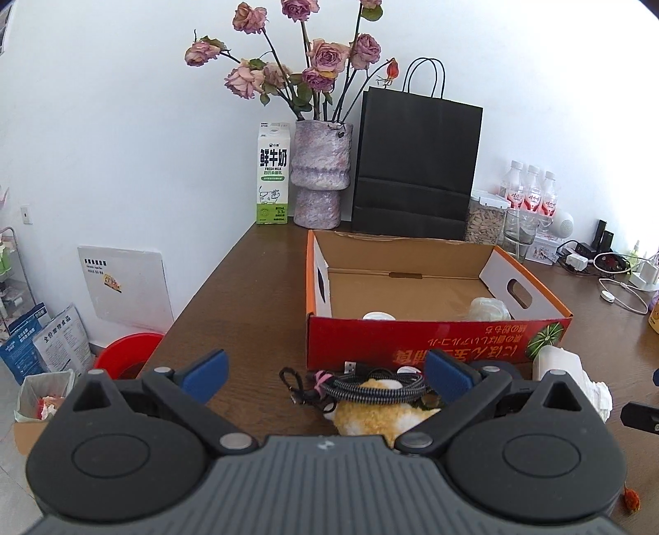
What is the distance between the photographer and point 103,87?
0.625 m

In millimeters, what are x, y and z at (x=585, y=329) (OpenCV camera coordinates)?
(452, 94, 391)

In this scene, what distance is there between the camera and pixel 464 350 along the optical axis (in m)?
0.298

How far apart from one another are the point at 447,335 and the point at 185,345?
286mm

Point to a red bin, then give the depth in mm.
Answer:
(124, 354), 912 mm

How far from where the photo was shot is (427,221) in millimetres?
652

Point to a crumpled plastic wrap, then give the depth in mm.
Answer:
[488,310], 327 mm

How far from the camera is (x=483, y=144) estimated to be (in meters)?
0.659

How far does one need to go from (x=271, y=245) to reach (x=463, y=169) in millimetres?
437

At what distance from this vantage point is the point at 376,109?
1.858 ft

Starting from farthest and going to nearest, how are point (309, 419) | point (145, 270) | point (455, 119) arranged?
1. point (145, 270)
2. point (455, 119)
3. point (309, 419)

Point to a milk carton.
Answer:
(273, 175)

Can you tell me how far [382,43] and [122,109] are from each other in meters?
0.744

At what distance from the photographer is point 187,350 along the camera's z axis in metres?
0.316

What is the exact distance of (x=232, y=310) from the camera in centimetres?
39.2

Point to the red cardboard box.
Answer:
(437, 342)

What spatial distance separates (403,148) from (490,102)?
0.995 feet

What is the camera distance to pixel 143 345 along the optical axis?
3.147 ft

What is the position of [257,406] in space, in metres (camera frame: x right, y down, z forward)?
(-0.064, 0.121, 0.261)

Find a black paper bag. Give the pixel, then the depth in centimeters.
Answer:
(416, 165), 60.6 centimeters

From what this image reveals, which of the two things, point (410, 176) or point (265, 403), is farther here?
point (410, 176)

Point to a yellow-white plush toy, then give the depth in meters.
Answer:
(379,412), 0.207 meters

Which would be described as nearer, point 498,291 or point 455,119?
point 498,291
